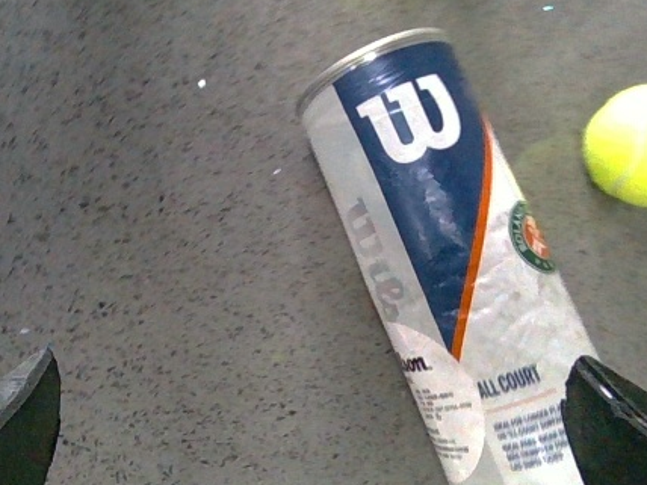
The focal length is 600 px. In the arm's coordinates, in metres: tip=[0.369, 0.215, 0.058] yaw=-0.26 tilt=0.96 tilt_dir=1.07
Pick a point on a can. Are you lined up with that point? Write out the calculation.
Can: at (451, 260)
Spot straight below the gripper: (139, 434)
Offset right in the image ≈ 0.099 m
Offset up in the image ≈ 0.062 m
Image right, in the arm's axes = (cos(yaw), sin(yaw)) = (cos(-0.26), sin(-0.26)) = (0.966, -0.257)
Image up, in the arm's axes = (-sin(yaw), cos(yaw)) = (0.257, 0.966)
Move = offset right × image right + offset up × image up = 0.099 × (0.966, -0.257) + 0.062 × (0.257, 0.966) = (0.112, 0.034) m
Goal = tip + move = (0.369, 0.215) + (0.112, 0.034) = (0.481, 0.249) m
Distance to move = √(0.112² + 0.034²) = 0.117 m
Lined up (within 0.02 m)? 0.117 ≥ 0.02, so no
